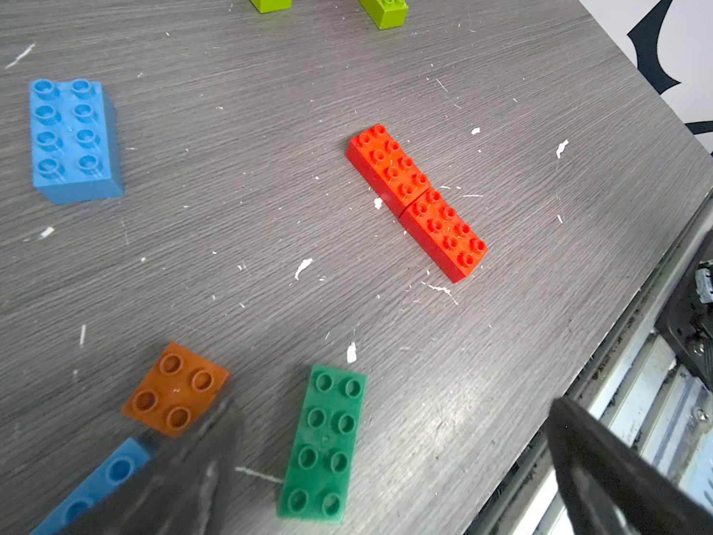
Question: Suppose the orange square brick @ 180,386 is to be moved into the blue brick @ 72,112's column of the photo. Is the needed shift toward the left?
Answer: Yes

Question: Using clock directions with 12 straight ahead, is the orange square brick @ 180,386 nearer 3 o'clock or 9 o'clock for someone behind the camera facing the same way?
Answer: 9 o'clock

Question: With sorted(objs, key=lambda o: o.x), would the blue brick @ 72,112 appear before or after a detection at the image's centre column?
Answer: Before

